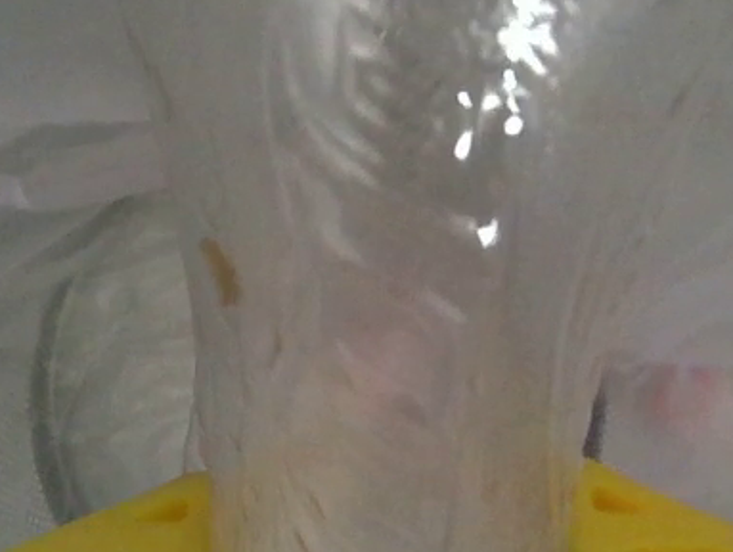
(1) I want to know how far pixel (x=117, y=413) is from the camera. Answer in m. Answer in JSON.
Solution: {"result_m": 0.303}
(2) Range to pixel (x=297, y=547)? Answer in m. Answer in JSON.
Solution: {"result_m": 0.073}
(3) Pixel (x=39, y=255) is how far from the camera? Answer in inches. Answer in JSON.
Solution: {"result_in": 11.9}
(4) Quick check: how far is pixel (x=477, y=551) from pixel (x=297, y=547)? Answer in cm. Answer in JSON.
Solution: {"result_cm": 1.7}
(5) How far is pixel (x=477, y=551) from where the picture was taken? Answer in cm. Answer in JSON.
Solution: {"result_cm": 7.2}
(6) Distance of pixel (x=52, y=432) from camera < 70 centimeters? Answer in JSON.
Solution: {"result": true}
